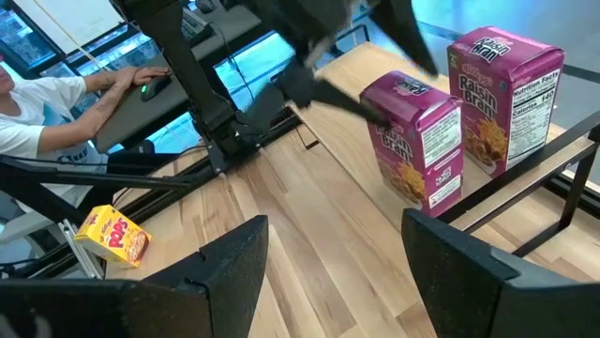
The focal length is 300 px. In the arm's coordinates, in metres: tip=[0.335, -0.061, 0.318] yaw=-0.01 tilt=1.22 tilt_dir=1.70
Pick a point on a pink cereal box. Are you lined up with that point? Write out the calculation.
Pink cereal box: pixel (418, 141)
Where the gripper would land, going straight down: below the picture
Gap right in the picture ≈ 0.050 m
Gap up in the picture ≈ 0.108 m
Picture right, in the arm's axes = (cos(yaw), sin(yaw)) = (cos(-0.01), sin(-0.01)) = (1.000, -0.010)
Picture up, in the arm's axes = (-sin(yaw), cos(yaw)) = (0.010, 1.000)
Move = gap right × picture right + gap up × picture up = 0.050 × (1.000, -0.010) + 0.108 × (0.010, 1.000) = (0.051, 0.107) m
New position = tip + move = (0.335, -0.061) + (0.051, 0.107) = (0.386, 0.046) m
Length of the move = √(0.051² + 0.107²) = 0.119 m
Lined up (within 0.02 m)? 0.119 ≥ 0.02, so no
